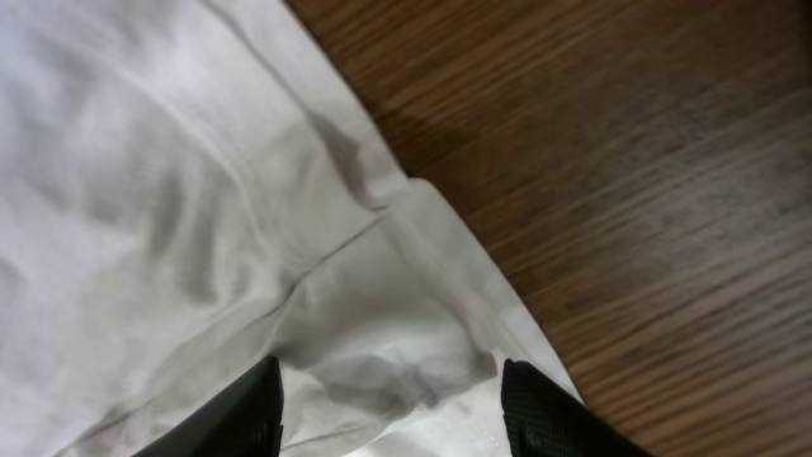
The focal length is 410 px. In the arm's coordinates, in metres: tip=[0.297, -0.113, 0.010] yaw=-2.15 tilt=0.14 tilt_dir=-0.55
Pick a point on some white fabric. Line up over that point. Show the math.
White fabric: pixel (223, 234)
Spot straight below the gripper: (402, 333)
Gap right in the image ≈ -0.048 m
Gap up in the image ≈ 0.027 m
Image right, in the arm's axes = (cos(yaw), sin(yaw)) = (cos(-2.15), sin(-2.15)) = (-0.547, -0.837)
Image up, in the arm's axes = (-sin(yaw), cos(yaw)) = (0.837, -0.547)
Move = gap right × image right + gap up × image up = -0.048 × (-0.547, -0.837) + 0.027 × (0.837, -0.547) = (0.049, 0.025) m
Target = tip + move = (0.297, -0.113) + (0.049, 0.025) = (0.346, -0.088) m
Distance to move = √(0.049² + 0.025²) = 0.055 m
Lined up before moving (within 0.02 m)? 0.055 ≥ 0.02, so no
